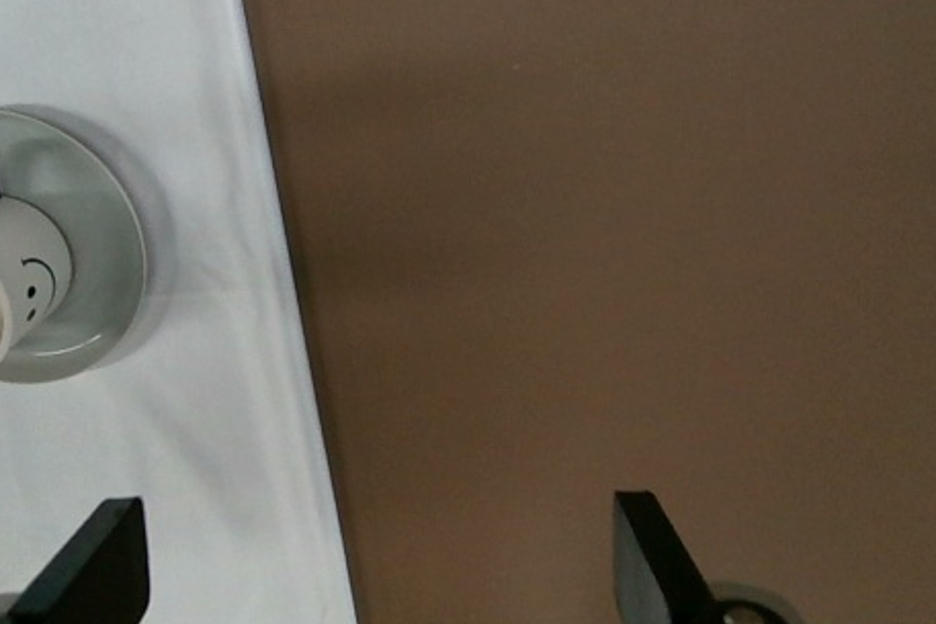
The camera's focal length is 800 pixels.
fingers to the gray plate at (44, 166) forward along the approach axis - 34.2 cm
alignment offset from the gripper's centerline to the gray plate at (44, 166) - left: 23.0 cm and up: 5.4 cm
